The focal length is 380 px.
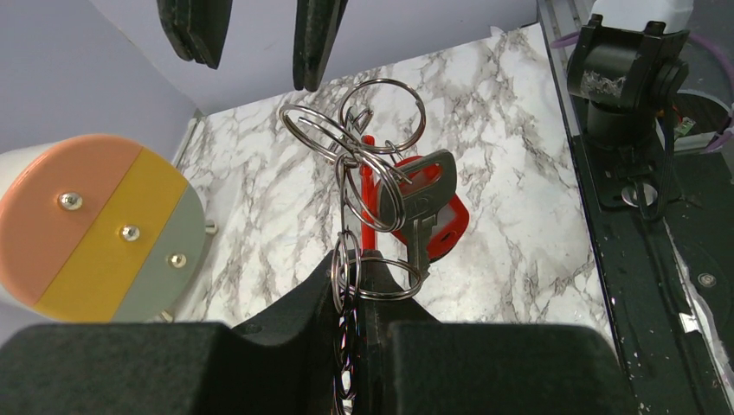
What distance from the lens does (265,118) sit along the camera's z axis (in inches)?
28.97

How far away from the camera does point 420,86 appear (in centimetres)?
60.9

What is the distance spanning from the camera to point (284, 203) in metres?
0.585

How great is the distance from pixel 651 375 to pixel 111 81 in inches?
35.30

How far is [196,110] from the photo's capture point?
881 mm

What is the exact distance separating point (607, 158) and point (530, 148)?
0.283 ft

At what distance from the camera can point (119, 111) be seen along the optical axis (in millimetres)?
702

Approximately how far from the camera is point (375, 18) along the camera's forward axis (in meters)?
0.659

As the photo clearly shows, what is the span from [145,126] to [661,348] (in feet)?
2.872

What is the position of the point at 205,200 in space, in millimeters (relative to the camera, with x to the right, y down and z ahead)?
(-295, -22, 670)

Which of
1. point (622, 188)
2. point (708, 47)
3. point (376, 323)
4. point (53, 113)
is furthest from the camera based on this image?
point (53, 113)

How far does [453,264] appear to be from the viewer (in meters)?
0.425

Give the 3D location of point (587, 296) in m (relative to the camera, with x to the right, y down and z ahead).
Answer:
(0.207, 0.080, 0.356)

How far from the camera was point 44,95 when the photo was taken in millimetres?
585

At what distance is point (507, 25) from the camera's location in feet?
2.111

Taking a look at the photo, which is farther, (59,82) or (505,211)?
(59,82)

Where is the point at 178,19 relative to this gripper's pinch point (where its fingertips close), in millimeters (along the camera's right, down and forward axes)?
(-27, -53, -82)

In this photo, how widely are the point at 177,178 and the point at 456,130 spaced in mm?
403

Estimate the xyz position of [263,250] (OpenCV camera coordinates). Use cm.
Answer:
(-15.6, 5.6, 54.9)

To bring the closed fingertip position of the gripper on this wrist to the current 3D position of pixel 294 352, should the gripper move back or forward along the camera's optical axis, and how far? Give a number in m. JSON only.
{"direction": "back", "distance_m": 0.102}

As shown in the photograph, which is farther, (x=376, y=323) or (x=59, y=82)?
(x=59, y=82)

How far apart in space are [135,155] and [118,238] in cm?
10.8

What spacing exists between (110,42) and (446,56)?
0.627 m

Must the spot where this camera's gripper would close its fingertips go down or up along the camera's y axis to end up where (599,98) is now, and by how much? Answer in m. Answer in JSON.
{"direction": "up", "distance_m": 0.126}

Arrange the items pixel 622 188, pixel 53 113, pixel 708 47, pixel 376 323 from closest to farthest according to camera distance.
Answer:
pixel 376 323 → pixel 622 188 → pixel 708 47 → pixel 53 113

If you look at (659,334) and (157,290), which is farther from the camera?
(157,290)

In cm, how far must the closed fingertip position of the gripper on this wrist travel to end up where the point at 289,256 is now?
39.3
